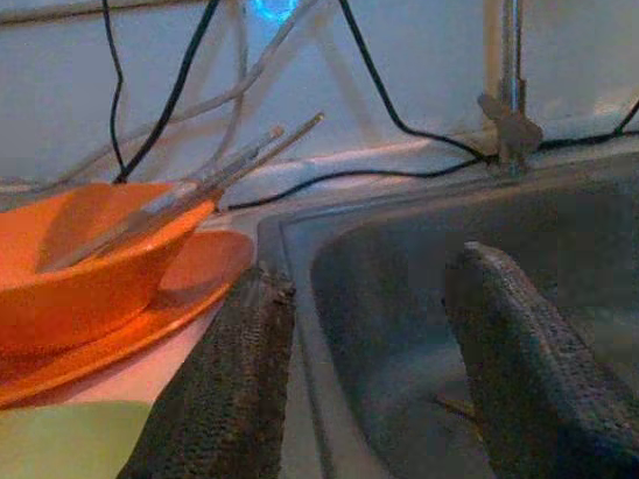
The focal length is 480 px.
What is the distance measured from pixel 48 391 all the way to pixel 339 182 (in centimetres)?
33.7

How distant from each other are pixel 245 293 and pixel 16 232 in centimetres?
31.7

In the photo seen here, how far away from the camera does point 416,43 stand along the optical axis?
1.529 feet

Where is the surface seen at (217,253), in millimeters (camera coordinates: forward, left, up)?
(339, 74, -11)

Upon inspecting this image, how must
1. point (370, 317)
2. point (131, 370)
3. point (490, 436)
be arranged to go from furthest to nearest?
point (370, 317) > point (131, 370) > point (490, 436)

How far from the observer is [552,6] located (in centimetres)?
47.8

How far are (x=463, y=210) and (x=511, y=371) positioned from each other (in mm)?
379

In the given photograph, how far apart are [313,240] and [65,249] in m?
0.18

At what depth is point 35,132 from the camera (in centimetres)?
44.4

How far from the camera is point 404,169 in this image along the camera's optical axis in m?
0.50

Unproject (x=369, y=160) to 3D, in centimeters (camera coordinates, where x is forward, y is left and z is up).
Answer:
(49.8, -5.1, 8.3)

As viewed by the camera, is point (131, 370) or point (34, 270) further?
point (34, 270)

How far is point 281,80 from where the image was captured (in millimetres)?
463

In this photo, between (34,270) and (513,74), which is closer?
(34,270)

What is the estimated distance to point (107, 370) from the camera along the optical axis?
0.25 metres

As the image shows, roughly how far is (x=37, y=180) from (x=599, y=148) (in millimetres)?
582

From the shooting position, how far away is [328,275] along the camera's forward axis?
0.37m

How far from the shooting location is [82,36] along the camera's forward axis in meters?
0.42

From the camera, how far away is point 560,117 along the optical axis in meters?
0.53

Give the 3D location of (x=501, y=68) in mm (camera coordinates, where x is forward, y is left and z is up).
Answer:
(467, -182, 171)

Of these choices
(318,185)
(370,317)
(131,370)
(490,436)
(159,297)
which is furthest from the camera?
(318,185)

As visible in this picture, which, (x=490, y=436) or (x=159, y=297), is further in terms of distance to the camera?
(x=159, y=297)

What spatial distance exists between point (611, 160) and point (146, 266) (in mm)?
453
